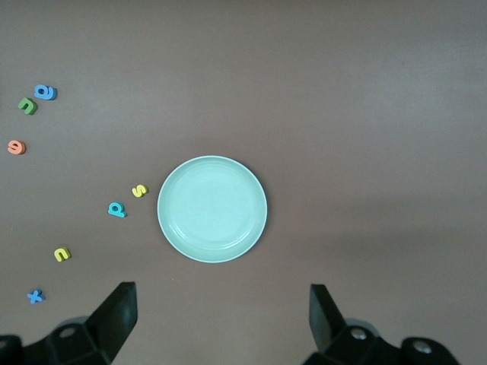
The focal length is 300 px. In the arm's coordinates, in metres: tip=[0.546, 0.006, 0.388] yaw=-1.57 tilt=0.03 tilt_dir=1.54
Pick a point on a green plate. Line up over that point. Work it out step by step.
Green plate: pixel (212, 209)
Where the gripper would land: (243, 192)
Gap right in the picture ≈ -0.058 m
Gap up in the picture ≈ -0.033 m
Picture right, in the arm's axes = (cos(yaw), sin(yaw)) = (cos(-1.57), sin(-1.57)) = (0.001, -1.000)
Picture up, in the arm's axes = (-sin(yaw), cos(yaw)) = (1.000, 0.001)
Move = gap right × picture right + gap up × picture up = -0.058 × (0.001, -1.000) + (-0.033) × (1.000, 0.001) = (-0.033, 0.058) m
Target = tip + move = (0.546, 0.006) + (-0.033, 0.058) = (0.513, 0.064) m
Distance to move = √((-0.033)² + 0.058²) = 0.067 m
Lined up before the move (within 0.02 m)? 0.067 ≥ 0.02, so no
